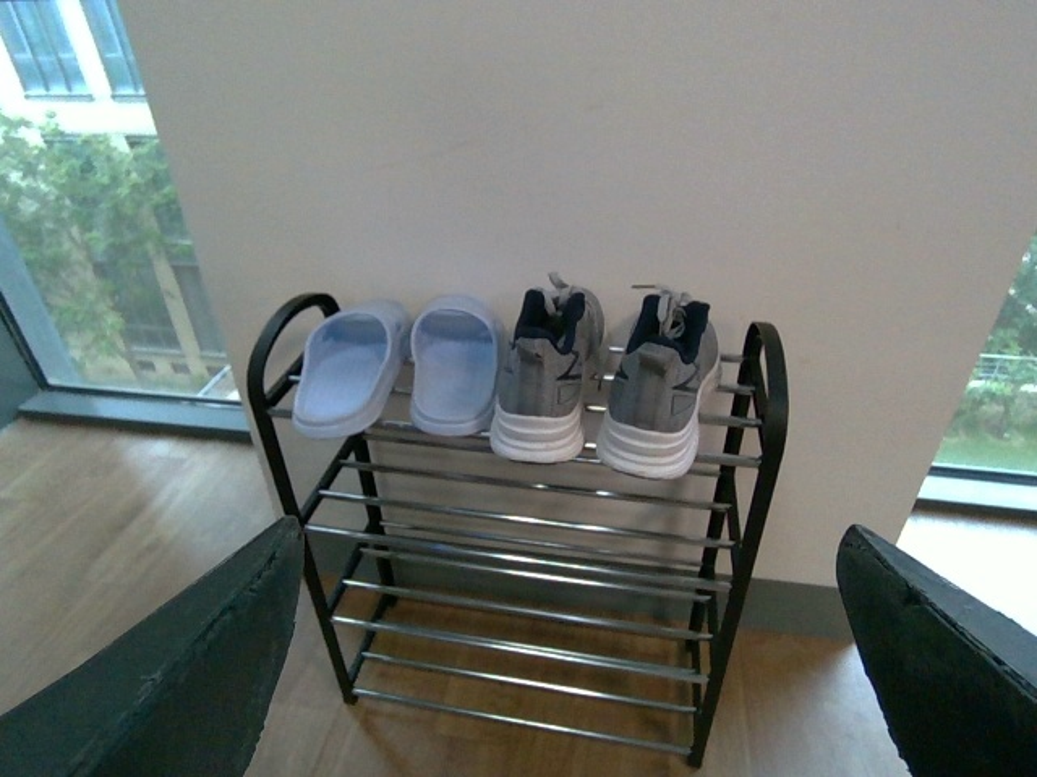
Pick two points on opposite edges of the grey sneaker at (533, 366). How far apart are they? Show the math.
Real span ~ 6.5 cm
Endpoints: (506, 361), (584, 376)
Apparent span = sqrt((584 - 506)**2 + (376 - 361)**2) = 79 px
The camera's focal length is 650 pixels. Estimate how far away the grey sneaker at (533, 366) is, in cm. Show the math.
Depth = focal length * real span / apparent span = 650 * 6.5 / 79 = 53.5 cm
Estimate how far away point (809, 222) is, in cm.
55.2
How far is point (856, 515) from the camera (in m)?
0.703
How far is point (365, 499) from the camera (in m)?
0.783
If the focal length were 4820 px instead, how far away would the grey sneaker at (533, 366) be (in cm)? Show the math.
Depth = focal length * real span / apparent span = 4820 * 6.5 / 79 = 396.6 cm
